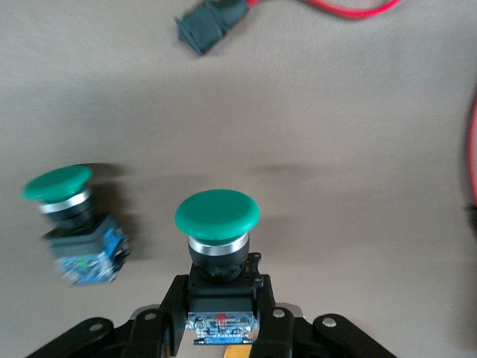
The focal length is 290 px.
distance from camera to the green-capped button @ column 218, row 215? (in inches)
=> 5.0
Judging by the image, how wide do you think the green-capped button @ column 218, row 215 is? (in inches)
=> 1.4
